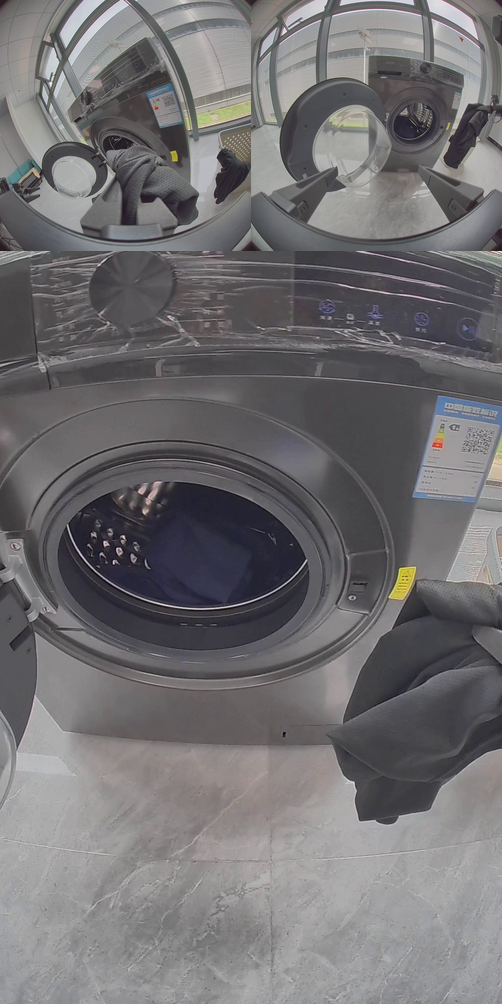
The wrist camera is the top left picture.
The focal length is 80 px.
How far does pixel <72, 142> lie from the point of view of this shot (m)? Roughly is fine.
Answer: 0.46 metres
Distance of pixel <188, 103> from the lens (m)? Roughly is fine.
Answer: 0.66 metres
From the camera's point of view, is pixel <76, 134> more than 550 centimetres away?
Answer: Nope
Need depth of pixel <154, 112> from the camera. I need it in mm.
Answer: 225 millimetres
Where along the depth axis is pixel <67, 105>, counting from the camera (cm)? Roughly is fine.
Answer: 186 centimetres
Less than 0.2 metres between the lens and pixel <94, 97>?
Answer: Nope
